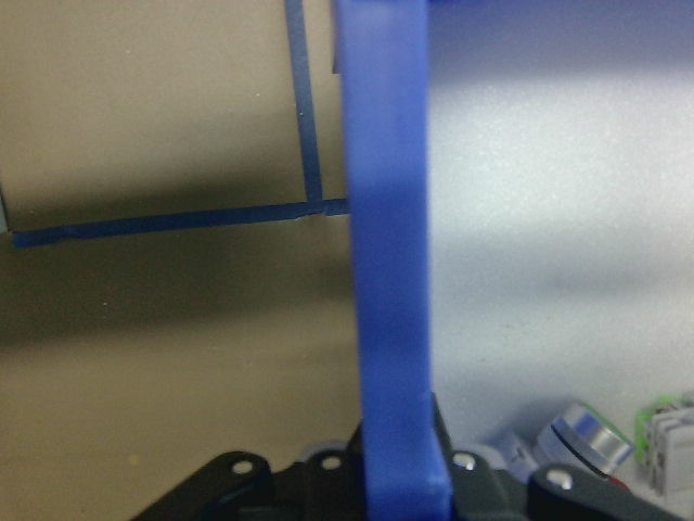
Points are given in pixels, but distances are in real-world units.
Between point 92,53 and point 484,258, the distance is 0.264 meters.
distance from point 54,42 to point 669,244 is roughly 0.394 meters
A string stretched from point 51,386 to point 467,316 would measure 0.281 meters.
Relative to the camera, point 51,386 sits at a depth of 0.332 meters.
